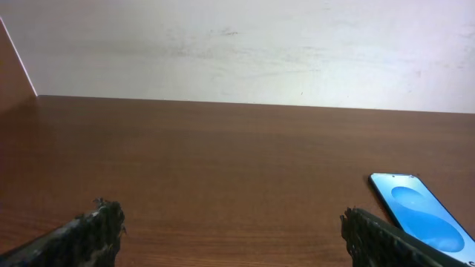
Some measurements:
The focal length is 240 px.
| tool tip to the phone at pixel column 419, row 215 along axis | 16.1 cm |
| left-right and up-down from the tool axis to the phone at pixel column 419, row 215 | right: 23.6 cm; down: 15.9 cm |
